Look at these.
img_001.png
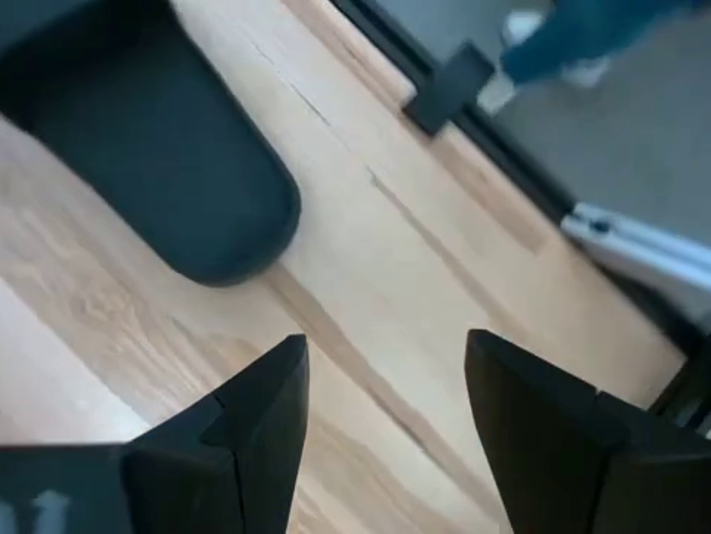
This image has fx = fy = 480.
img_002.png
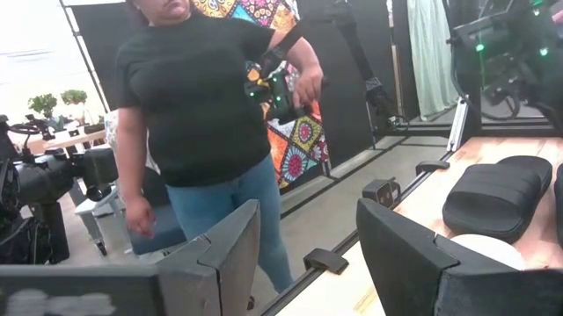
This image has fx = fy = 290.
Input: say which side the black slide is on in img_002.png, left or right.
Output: right
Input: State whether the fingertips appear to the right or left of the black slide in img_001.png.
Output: right
